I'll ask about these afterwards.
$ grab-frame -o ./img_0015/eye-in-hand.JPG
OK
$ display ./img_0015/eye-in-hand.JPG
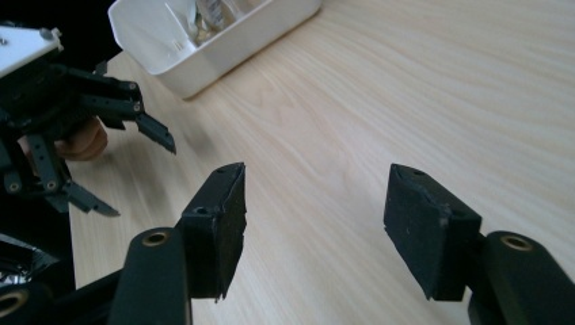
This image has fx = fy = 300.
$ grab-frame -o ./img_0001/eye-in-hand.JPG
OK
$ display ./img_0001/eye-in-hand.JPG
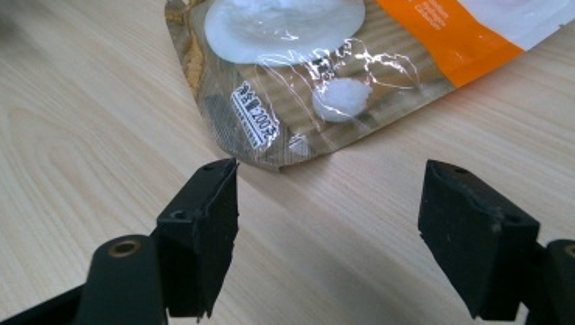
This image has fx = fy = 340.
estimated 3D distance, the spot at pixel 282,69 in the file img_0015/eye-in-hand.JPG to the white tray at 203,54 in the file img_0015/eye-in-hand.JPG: 87 mm.
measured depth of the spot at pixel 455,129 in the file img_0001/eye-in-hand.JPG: 152 mm.
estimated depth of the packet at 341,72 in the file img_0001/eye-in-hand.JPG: 157 mm.
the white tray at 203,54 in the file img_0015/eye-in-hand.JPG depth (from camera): 319 mm.
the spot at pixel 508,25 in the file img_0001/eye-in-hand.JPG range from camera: 159 mm.
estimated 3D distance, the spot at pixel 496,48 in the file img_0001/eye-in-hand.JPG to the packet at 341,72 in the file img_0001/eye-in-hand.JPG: 74 mm.
